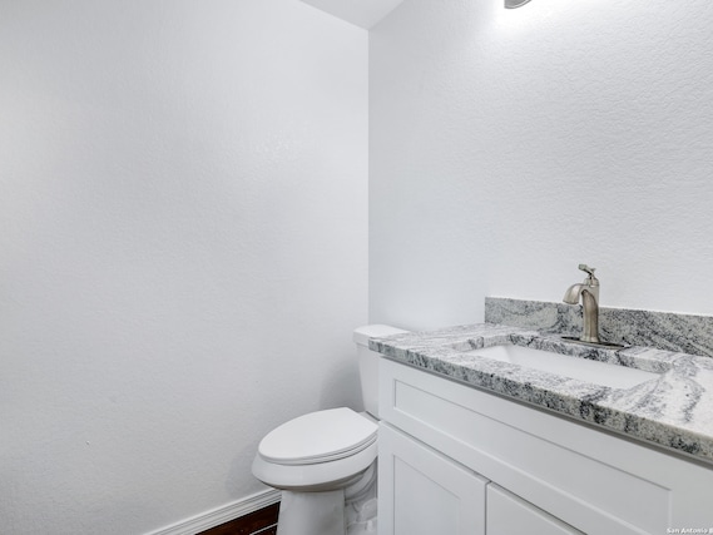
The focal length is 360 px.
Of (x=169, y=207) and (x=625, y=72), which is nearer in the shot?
(x=625, y=72)

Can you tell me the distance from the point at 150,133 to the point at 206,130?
21cm

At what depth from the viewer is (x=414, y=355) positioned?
35.0 inches

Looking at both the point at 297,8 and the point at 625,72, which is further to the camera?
the point at 297,8

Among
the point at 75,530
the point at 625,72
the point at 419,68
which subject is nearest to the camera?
the point at 625,72

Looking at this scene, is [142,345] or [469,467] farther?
[142,345]

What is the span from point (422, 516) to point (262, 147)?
5.13 feet

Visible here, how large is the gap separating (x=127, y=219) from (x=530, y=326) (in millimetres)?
1523

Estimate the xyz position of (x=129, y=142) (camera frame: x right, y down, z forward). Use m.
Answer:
(-0.87, -0.48, 1.44)

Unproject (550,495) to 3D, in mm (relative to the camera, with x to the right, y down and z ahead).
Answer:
(334, 391, 609)

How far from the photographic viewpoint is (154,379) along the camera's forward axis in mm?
1488

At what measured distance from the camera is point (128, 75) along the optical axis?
1.44 m

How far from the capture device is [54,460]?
132 cm

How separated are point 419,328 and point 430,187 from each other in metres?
0.65

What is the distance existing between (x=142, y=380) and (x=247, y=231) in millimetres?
731

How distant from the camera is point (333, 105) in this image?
192cm

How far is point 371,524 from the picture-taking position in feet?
4.92

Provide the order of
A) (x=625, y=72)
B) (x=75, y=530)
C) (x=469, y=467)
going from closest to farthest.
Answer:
(x=469, y=467) → (x=625, y=72) → (x=75, y=530)

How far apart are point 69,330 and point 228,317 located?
1.78 ft

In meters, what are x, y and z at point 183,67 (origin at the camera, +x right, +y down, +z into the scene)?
(-0.71, -0.83, 1.55)

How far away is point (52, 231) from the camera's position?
1325 mm

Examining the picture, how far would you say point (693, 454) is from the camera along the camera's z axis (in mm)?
449

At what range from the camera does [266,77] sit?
68.2 inches
